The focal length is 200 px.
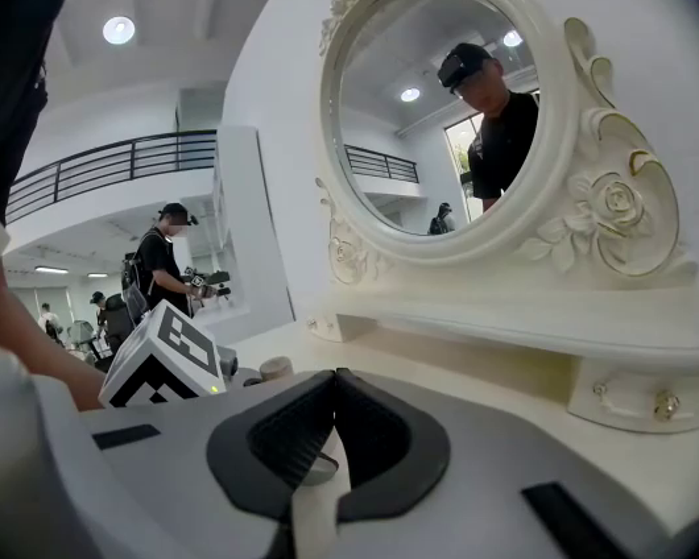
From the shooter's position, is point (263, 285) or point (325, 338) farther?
point (263, 285)

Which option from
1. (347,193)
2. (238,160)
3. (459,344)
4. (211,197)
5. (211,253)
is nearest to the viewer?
(459,344)

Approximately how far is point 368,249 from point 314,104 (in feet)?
1.374

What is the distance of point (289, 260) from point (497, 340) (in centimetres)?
96.3

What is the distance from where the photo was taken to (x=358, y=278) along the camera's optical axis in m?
0.490

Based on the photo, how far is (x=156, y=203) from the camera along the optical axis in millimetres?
2001

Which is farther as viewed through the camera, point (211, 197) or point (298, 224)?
point (211, 197)

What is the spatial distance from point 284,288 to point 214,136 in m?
3.373

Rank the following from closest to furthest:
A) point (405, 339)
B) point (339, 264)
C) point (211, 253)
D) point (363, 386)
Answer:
point (363, 386) → point (405, 339) → point (339, 264) → point (211, 253)

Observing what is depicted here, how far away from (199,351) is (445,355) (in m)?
0.317

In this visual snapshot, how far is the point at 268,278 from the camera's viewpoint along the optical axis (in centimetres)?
106.0

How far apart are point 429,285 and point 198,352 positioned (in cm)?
33.4

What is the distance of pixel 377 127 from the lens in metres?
0.362

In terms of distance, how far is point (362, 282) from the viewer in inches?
19.04

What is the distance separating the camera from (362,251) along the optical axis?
454 millimetres

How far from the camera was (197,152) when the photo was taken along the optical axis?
2.348 meters

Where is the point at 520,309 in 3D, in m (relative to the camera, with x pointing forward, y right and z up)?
(0.188, 0.192, -0.034)

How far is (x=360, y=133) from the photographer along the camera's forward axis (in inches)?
15.78

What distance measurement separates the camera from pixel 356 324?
1.411ft

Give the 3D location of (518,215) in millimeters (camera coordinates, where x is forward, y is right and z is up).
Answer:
(197, 207, 75)

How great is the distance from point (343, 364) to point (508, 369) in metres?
0.251

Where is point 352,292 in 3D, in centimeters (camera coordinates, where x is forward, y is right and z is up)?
(50.4, 0.9, -3.2)

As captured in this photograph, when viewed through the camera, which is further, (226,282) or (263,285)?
(226,282)
